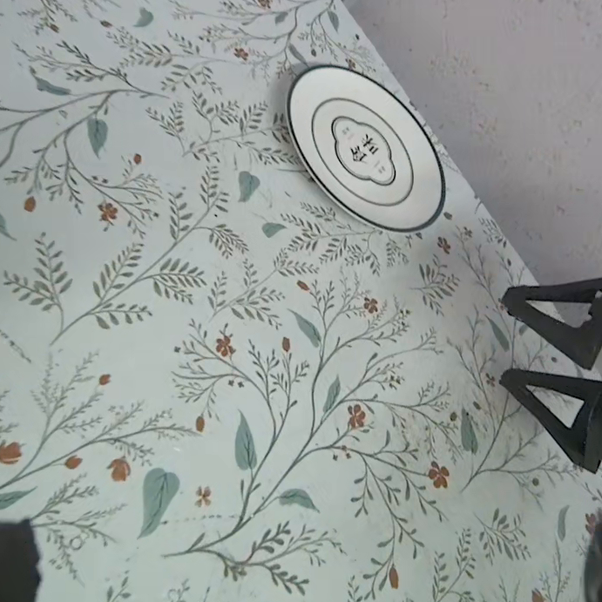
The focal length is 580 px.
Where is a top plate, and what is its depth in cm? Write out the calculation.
Position in the image: (361, 139)
Opposite edges: (295, 78), (434, 218)
Apparent size = sqrt((434 - 295)^2 + (218 - 78)^2) = 197 px
True size: about 18.2 cm
Distance = focal length * true size / apparent size = 580 * 18.2 / 197 = 53.6 cm
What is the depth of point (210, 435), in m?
0.350
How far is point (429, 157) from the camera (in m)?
0.606
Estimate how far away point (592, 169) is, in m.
0.623
